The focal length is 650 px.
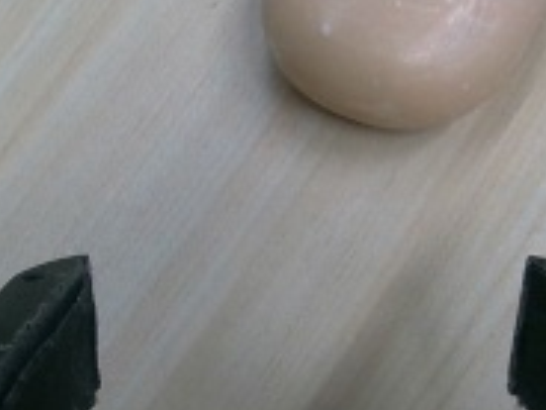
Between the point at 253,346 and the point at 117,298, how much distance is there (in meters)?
0.03

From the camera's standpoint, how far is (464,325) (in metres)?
0.13

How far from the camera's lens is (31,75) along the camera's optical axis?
0.496 feet

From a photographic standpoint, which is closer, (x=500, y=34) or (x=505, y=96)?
(x=500, y=34)

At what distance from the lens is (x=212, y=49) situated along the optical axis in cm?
15.3

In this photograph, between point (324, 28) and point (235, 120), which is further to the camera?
point (235, 120)

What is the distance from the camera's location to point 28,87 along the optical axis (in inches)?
5.92

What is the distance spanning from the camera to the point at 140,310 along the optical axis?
5.33 inches

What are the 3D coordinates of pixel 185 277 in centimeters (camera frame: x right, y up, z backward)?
(-1.9, -1.6, -13.7)

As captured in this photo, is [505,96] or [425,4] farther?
[505,96]

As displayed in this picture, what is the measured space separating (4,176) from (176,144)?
1.56 inches

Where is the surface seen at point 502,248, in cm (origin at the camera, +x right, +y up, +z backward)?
(4.9, -0.9, -13.8)

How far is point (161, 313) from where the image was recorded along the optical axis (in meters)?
0.14

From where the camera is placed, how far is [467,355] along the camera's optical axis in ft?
0.43

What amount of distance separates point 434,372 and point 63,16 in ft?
0.39

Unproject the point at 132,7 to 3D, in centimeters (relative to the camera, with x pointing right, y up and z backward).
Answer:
(-3.4, 4.7, -15.6)

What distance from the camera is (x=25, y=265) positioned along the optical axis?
139 millimetres

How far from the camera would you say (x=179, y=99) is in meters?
0.15

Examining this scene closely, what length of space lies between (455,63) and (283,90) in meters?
0.04

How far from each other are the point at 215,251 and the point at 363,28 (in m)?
0.05

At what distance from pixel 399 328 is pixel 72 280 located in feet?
0.24
